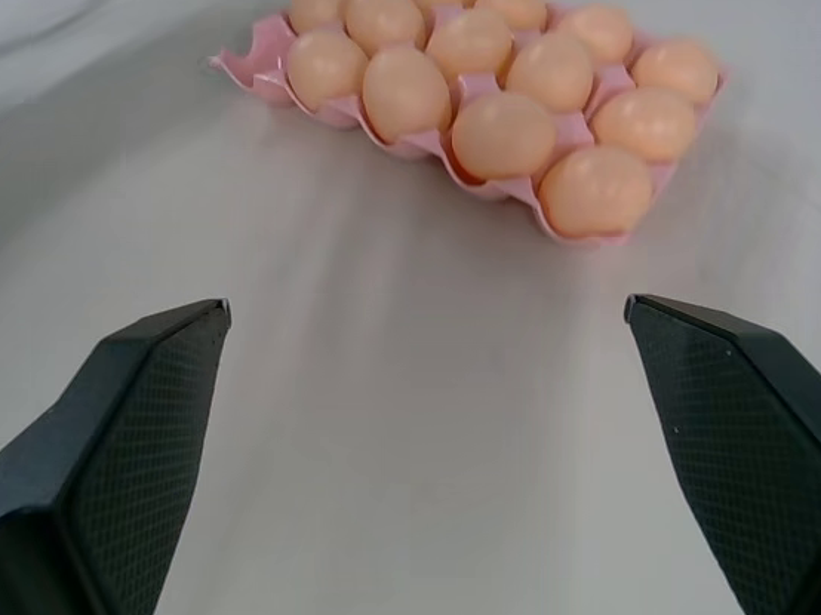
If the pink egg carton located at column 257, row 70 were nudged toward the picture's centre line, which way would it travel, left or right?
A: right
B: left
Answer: A: right
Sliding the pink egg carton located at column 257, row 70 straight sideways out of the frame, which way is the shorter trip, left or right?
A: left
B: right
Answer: A: left
